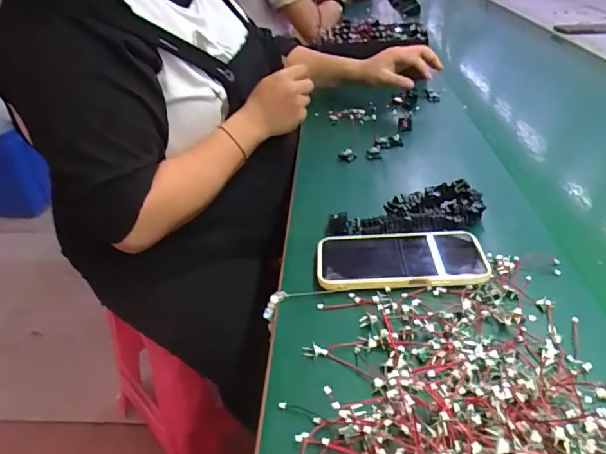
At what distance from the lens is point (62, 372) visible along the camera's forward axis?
4.417ft

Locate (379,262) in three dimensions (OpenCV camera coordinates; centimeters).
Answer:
(7.7, 3.5, 47.6)

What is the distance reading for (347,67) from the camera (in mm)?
878

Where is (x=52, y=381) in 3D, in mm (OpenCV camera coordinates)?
(-699, 430, 1316)

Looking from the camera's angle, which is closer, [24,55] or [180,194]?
[24,55]

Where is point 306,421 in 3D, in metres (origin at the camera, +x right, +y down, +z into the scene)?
(0.003, 0.146, 0.355)

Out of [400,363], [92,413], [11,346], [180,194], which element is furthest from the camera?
[11,346]

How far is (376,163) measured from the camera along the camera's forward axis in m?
0.722

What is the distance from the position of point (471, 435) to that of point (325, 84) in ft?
2.309

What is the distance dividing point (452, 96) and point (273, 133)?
1.394 ft

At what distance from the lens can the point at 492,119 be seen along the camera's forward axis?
1.002 meters

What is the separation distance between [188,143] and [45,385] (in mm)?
1002

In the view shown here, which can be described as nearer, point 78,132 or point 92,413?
point 78,132

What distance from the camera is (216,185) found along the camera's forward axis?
696 millimetres

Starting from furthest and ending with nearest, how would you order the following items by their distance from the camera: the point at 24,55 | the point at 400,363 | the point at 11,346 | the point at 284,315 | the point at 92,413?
the point at 11,346 > the point at 92,413 > the point at 24,55 > the point at 284,315 > the point at 400,363

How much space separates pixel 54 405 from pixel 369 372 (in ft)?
3.881

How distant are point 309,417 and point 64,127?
468mm

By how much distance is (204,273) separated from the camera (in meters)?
0.712

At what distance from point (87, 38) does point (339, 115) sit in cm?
45.1

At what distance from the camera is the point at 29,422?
1.235m

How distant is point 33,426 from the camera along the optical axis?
122.8 cm

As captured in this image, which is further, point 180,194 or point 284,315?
point 180,194

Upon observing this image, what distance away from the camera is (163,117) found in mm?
574
